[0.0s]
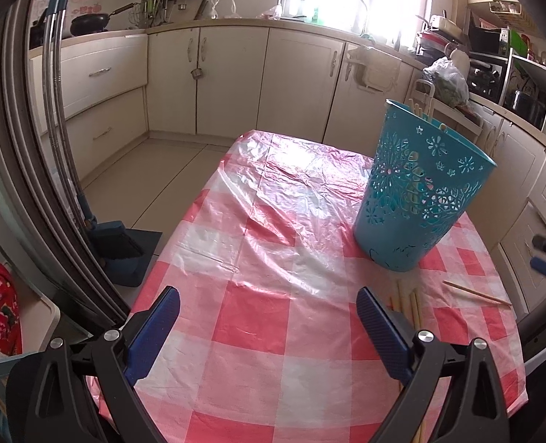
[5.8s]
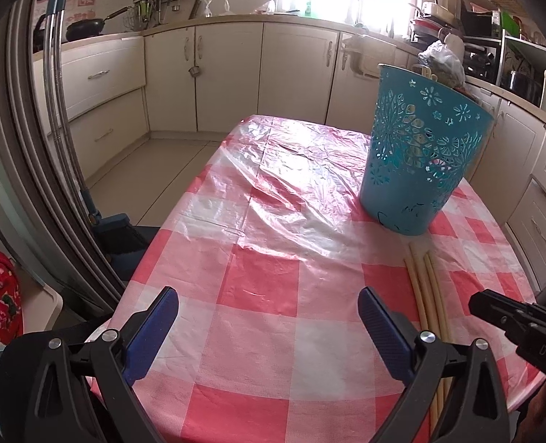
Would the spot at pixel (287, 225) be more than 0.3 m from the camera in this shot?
nope
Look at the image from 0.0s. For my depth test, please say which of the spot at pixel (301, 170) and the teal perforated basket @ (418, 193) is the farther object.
The spot at pixel (301, 170) is further.
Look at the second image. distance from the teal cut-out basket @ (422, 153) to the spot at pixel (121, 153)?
1.416 m
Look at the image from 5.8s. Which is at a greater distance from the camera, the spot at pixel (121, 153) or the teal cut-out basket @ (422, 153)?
The spot at pixel (121, 153).
